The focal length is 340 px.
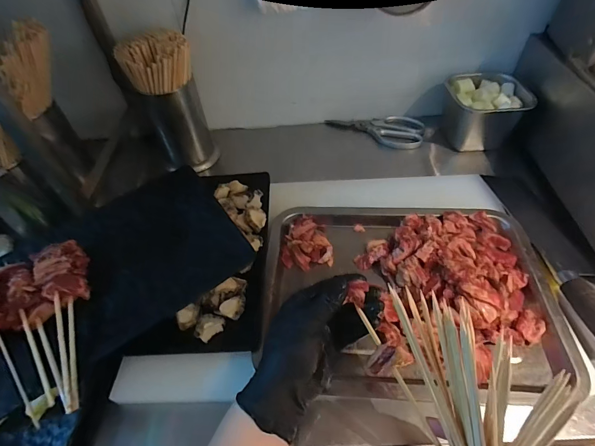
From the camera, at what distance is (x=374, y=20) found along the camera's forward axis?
64.6cm

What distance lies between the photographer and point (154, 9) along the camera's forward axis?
0.55 metres

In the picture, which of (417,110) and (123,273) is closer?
(123,273)

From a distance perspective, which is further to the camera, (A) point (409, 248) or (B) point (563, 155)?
(B) point (563, 155)

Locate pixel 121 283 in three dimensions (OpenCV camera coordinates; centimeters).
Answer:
(-21.1, 7.3, 40.2)

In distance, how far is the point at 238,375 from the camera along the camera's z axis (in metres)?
0.39

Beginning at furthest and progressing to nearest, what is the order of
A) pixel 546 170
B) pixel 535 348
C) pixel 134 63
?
pixel 546 170 > pixel 134 63 > pixel 535 348

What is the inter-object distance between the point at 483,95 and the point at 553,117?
0.11 metres

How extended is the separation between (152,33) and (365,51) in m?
0.40

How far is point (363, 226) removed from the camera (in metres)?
0.50

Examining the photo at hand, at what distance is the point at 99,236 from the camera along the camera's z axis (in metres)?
0.44

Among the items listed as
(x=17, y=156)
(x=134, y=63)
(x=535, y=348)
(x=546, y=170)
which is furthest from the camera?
(x=546, y=170)

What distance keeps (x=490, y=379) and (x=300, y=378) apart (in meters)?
0.21

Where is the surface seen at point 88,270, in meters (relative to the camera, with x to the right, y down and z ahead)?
(-0.255, 0.058, 0.410)

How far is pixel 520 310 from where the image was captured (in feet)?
1.28

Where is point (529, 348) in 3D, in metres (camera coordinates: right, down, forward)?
(0.263, 0.142, 0.380)

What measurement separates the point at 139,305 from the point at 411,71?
0.67m

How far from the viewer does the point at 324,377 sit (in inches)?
13.21

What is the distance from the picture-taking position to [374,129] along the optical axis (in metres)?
0.68

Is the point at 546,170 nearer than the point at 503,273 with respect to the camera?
No

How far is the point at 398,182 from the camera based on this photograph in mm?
596

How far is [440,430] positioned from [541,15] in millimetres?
674

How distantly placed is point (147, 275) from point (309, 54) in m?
0.52
